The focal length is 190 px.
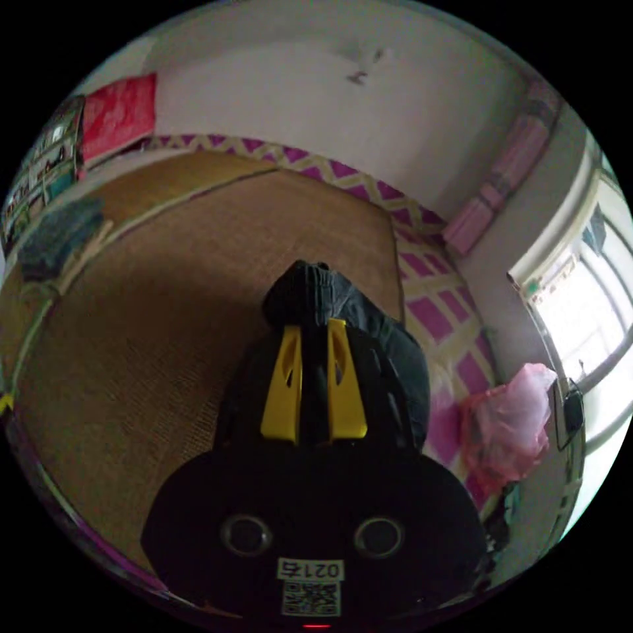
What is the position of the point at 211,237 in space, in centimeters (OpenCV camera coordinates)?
(-35.3, -28.2, 52.9)

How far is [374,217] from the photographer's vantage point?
3.864 ft

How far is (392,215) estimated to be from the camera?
4.628ft

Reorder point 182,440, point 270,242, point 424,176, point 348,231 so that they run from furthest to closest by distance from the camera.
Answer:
1. point 424,176
2. point 348,231
3. point 270,242
4. point 182,440

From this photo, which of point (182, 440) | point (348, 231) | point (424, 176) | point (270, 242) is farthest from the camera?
point (424, 176)

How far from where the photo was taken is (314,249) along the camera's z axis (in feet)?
2.20

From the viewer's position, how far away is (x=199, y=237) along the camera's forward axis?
512mm

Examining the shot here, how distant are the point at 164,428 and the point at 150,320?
0.773 feet

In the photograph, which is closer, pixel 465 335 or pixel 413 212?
pixel 465 335

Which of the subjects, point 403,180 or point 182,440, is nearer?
point 182,440

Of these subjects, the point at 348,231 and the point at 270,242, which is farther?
the point at 348,231

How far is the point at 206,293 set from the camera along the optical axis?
414mm

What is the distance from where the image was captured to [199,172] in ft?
2.66

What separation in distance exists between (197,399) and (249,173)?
1342 millimetres

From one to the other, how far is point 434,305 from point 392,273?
0.823 feet

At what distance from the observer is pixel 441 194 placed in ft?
4.02

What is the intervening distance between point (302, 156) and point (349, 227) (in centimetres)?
106.7

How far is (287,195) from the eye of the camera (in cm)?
91.1

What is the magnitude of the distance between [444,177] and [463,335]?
1.43m

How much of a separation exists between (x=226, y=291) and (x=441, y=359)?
0.72 metres

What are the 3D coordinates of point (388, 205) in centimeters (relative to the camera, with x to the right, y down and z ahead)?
(63.7, -105.9, 143.9)

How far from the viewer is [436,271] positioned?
1023mm

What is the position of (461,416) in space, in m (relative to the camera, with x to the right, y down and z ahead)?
(0.461, 0.300, 0.454)
